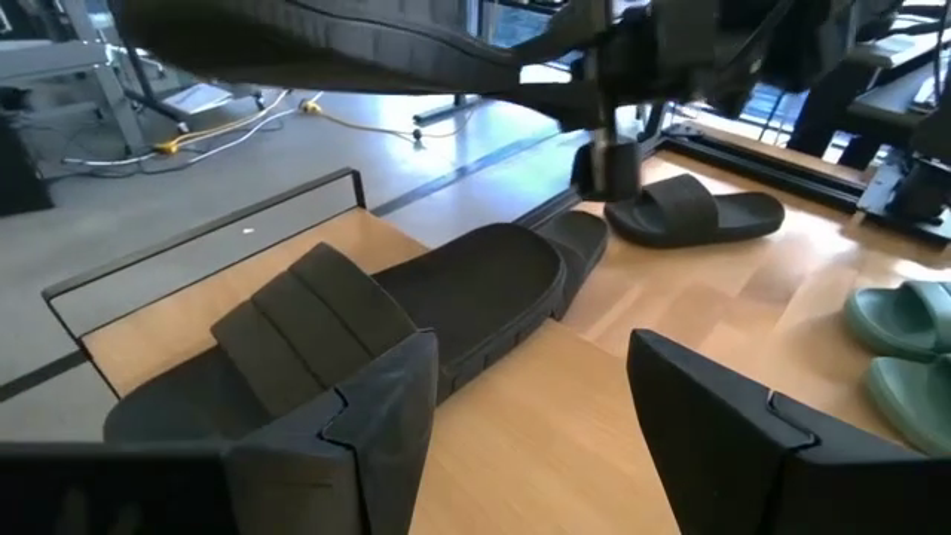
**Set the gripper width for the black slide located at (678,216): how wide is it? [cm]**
9.1 cm

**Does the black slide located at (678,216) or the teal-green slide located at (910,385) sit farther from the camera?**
The black slide

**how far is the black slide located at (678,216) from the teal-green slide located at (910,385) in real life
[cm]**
27.2 cm

